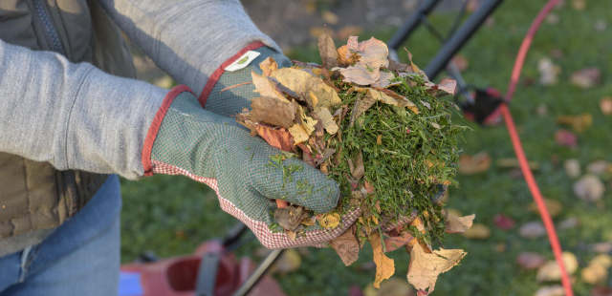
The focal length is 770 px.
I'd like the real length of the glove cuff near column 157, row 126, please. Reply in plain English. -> Estimated 3.7 in.
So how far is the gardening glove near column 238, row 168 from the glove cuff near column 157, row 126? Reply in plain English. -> Best guess: 3.5 in.
